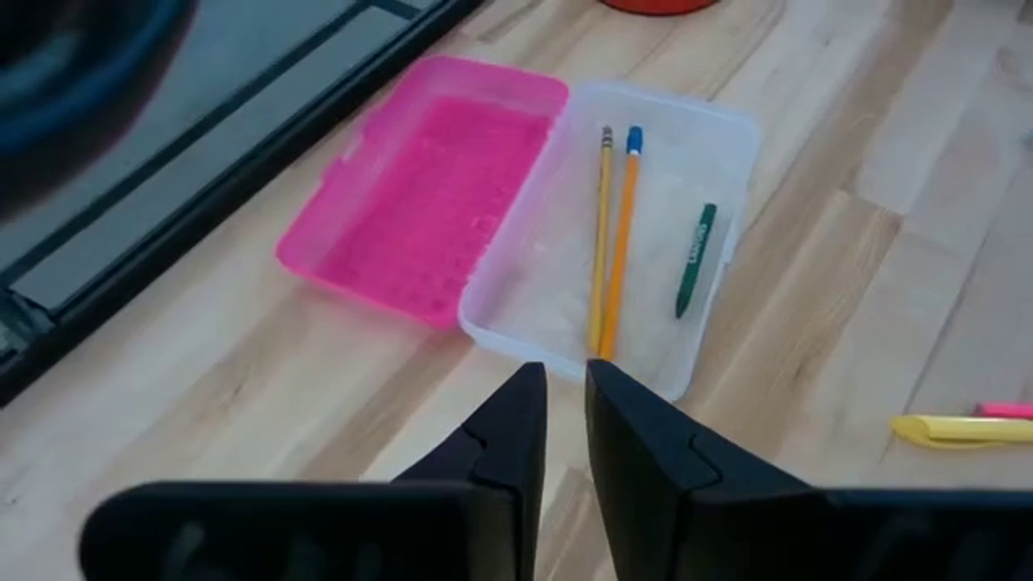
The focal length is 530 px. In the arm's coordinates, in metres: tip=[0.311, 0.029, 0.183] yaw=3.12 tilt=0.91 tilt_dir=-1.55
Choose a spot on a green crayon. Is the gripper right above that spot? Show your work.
Green crayon: at (694, 260)
Spot straight below the gripper: (561, 525)
Offset right in the picture ≈ 0.092 m
Offset up in the picture ≈ 0.152 m
Picture right, in the arm's axes = (cos(yaw), sin(yaw)) = (cos(3.12), sin(3.12)) = (-1.000, 0.022)
Picture up, in the arm's axes = (-sin(yaw), cos(yaw)) = (-0.022, -1.000)
Move = offset right × picture right + offset up × picture up = 0.092 × (-1.000, 0.022) + 0.152 × (-0.022, -1.000) = (-0.095, -0.150) m
New position = tip + move = (0.311, 0.029) + (-0.095, -0.150) = (0.216, -0.121) m
Distance to move = √((-0.095)² + (-0.150)²) = 0.178 m
Lined up (within 0.02 m)? 0.178 ≥ 0.02, so no
